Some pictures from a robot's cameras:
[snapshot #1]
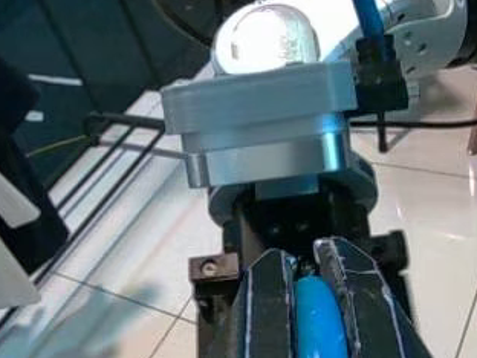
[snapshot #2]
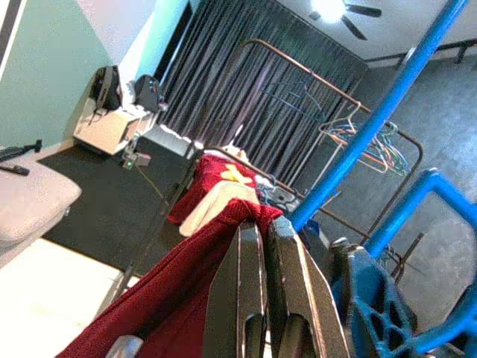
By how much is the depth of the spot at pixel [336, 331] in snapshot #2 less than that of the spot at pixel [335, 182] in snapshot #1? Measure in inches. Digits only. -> 6.0
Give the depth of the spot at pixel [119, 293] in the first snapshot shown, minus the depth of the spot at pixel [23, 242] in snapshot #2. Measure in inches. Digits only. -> 12.0
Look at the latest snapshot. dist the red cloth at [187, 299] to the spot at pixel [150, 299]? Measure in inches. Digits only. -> 0.5
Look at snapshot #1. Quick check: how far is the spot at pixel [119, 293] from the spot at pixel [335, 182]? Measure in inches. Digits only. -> 49.2
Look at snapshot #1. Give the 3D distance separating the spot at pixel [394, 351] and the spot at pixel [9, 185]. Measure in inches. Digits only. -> 44.4
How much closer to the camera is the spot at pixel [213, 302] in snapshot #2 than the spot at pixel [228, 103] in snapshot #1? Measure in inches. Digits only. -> 3.9
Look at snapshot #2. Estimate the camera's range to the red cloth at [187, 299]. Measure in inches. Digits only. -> 4.1
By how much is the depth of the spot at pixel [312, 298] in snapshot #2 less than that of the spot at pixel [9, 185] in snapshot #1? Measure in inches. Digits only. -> 41.4
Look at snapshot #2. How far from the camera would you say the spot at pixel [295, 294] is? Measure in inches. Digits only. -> 2.7
